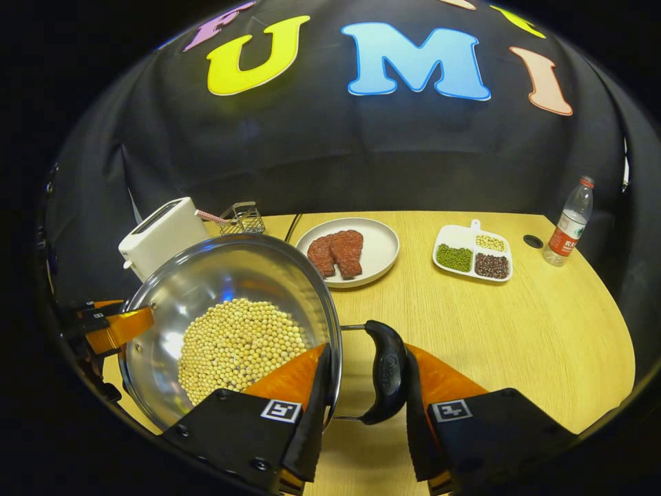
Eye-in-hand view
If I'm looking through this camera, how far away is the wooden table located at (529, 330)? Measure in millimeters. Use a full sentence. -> The camera is separated from the wooden table located at (529, 330) by 215 millimeters.
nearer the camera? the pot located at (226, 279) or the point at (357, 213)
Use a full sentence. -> In the comparison between the pot located at (226, 279) and the point at (357, 213), the closer to the camera is the pot located at (226, 279).
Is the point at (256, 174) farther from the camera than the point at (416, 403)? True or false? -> true
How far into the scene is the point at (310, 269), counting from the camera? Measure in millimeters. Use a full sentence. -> Seen from the camera, the point at (310, 269) lies at a depth of 176 millimeters.
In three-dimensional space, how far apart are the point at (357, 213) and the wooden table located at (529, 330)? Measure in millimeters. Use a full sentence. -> A straight line from the point at (357, 213) to the wooden table located at (529, 330) would be 510 millimeters long.
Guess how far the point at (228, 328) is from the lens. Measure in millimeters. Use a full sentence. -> The scene depth at the point at (228, 328) is 215 millimeters.
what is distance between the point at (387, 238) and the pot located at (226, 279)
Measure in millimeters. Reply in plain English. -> Straight-line distance, the point at (387, 238) to the pot located at (226, 279): 327 millimeters.
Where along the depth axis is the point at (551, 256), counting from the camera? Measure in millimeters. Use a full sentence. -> In this image, the depth of the point at (551, 256) is roughly 294 millimeters.
